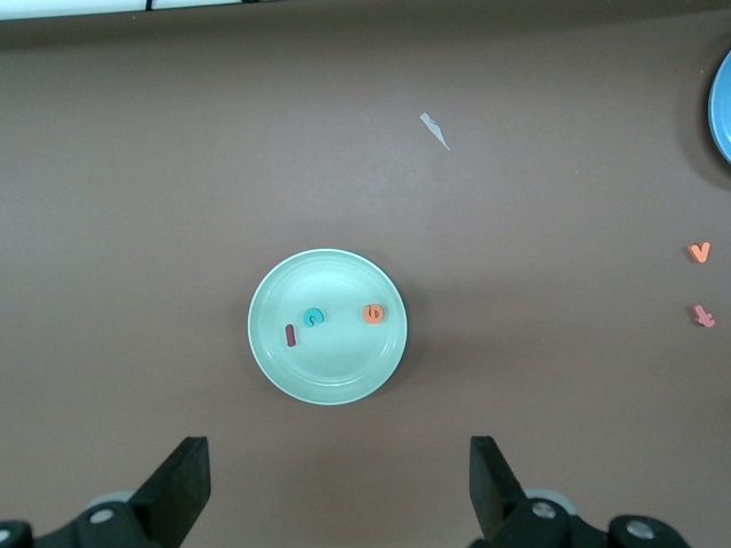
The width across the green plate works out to 20 cm.
